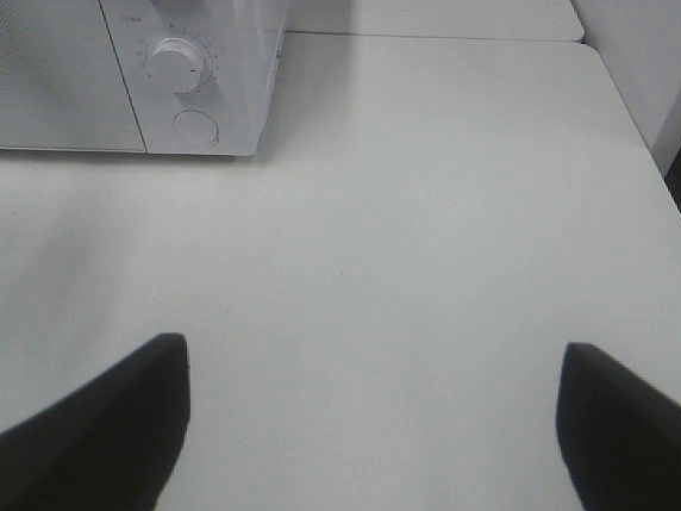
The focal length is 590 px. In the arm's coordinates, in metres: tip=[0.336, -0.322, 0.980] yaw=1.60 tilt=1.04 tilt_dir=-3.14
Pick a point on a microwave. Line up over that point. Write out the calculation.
Microwave: at (131, 56)
Spot straight below the gripper: below the picture
Gap right in the picture ≈ -0.171 m
Gap up in the picture ≈ 0.329 m
Picture right, in the arm's axes = (cos(yaw), sin(yaw)) = (cos(1.60), sin(1.60)) = (-0.029, 1.000)
Picture up, in the arm's axes = (-sin(yaw), cos(yaw)) = (-1.000, -0.029)
Move = gap right × picture right + gap up × picture up = -0.171 × (-0.029, 1.000) + 0.329 × (-1.000, -0.029) = (-0.324, -0.181) m
New position = tip + move = (0.336, -0.322) + (-0.324, -0.181) = (0.012, -0.503) m
Length of the move = √((-0.324)² + (-0.181)²) = 0.371 m
Already lined up (within 0.02 m)? 0.371 ≥ 0.02, so no
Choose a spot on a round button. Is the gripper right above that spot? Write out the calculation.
Round button: at (194, 126)
Spot straight below the gripper: below the picture
Gap right in the picture ≈ -0.135 m
Gap up in the picture ≈ 0.323 m
Picture right, in the arm's axes = (cos(yaw), sin(yaw)) = (cos(1.60), sin(1.60)) = (-0.029, 1.000)
Picture up, in the arm's axes = (-sin(yaw), cos(yaw)) = (-1.000, -0.029)
Move = gap right × picture right + gap up × picture up = -0.135 × (-0.029, 1.000) + 0.323 × (-1.000, -0.029) = (-0.319, -0.144) m
New position = tip + move = (0.336, -0.322) + (-0.319, -0.144) = (0.017, -0.466) m
Length of the move = √((-0.319)² + (-0.144)²) = 0.350 m
Lined up (within 0.02 m)? 0.350 ≥ 0.02, so no
